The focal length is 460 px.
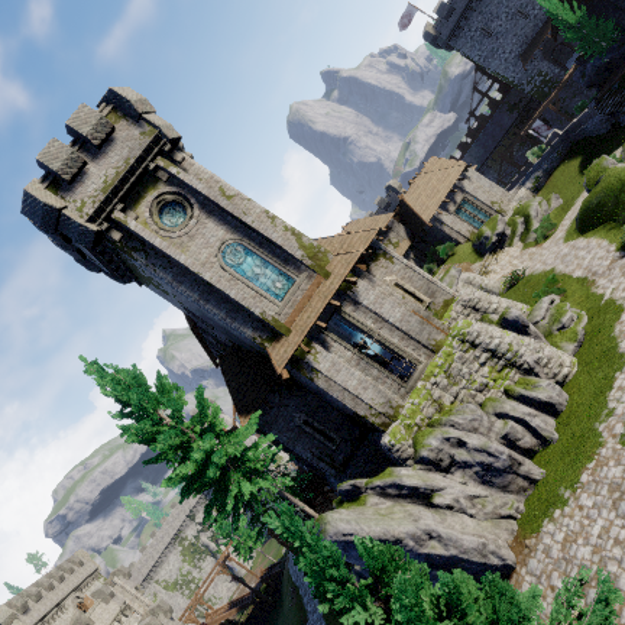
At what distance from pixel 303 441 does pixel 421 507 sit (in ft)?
23.1

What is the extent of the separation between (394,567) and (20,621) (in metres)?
48.5

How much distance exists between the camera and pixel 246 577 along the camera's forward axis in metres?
70.0

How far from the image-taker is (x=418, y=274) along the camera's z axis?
87.1 ft

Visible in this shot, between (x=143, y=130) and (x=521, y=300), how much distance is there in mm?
23934

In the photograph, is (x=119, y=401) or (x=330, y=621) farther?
(x=330, y=621)

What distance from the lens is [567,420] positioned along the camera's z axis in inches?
758

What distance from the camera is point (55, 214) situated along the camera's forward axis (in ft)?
69.0

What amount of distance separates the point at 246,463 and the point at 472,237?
109 ft

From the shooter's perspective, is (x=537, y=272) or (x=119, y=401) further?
(x=537, y=272)

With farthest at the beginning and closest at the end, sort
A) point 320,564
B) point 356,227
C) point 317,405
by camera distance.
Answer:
point 356,227 > point 317,405 > point 320,564

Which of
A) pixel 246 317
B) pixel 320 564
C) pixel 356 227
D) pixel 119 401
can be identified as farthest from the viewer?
pixel 356 227

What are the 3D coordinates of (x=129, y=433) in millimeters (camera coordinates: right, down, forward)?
(-7551, 4982, 18072)

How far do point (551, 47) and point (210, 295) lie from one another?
59292mm

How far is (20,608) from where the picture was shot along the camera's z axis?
4039cm

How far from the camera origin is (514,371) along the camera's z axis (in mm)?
21538

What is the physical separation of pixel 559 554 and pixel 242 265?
1709cm

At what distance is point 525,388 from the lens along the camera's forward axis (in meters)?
20.7

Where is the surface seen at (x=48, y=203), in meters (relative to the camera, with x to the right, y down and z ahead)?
(-12.02, -4.88, 20.75)

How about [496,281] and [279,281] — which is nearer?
[279,281]

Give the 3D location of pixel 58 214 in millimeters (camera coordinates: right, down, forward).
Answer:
(-11758, -4429, 21079)

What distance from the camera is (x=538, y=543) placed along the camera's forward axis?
1638cm

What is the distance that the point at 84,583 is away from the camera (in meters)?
52.4
